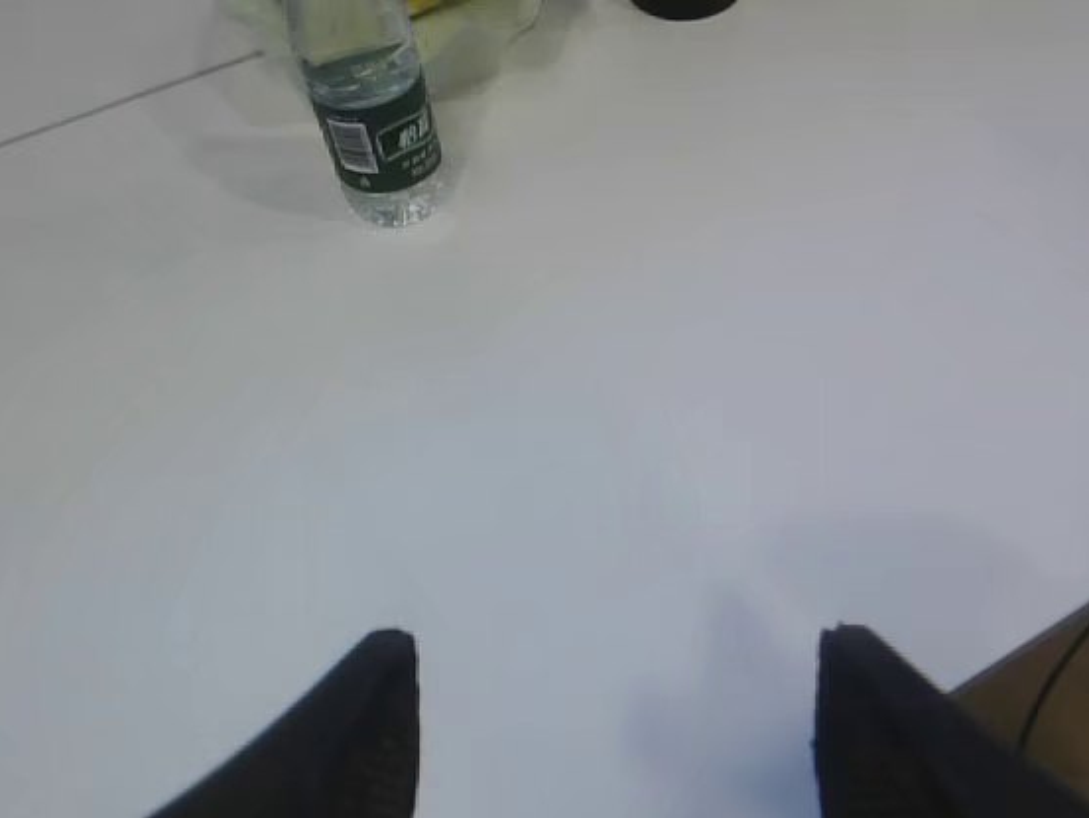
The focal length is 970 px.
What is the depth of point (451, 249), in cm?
53.7
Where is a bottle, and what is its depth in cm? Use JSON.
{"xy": [353, 48], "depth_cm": 46.7}
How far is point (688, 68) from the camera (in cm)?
61.8
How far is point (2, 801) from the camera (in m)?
0.38
